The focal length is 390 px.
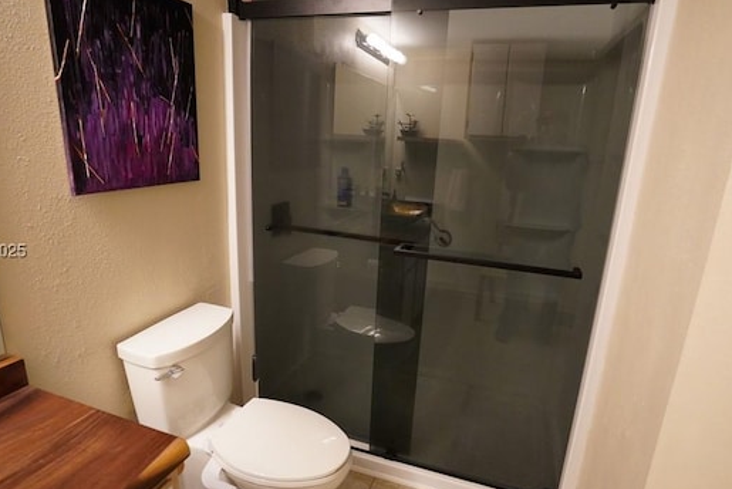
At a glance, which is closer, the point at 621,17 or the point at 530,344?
the point at 621,17

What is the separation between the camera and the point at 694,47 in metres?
0.95

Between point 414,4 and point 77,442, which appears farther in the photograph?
point 414,4

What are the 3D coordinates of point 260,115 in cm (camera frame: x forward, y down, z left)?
(175, -56, 46)

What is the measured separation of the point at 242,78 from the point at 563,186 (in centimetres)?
135

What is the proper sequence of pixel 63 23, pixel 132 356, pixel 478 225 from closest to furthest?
pixel 63 23, pixel 132 356, pixel 478 225

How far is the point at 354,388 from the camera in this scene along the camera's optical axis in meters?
1.93

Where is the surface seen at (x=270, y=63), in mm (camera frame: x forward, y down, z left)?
(1717, -777, 408)

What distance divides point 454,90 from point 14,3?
1.26 m

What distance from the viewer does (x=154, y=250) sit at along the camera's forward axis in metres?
1.38

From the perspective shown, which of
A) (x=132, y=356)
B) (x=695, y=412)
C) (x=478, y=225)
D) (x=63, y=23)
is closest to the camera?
(x=695, y=412)

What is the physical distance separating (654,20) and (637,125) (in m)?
0.30

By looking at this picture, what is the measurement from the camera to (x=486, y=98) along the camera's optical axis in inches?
57.3

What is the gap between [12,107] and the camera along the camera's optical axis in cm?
94

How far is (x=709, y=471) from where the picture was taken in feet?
2.49

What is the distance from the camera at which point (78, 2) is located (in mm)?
1034

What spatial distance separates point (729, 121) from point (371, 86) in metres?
1.19

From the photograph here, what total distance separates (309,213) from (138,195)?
2.37 ft

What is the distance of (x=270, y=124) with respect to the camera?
5.80ft

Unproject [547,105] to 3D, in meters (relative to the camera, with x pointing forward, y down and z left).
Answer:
(1.40, -0.49, -0.65)

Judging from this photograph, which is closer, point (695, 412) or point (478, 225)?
point (695, 412)

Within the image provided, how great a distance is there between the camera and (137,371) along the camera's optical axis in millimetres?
1241

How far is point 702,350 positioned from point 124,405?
5.31 ft
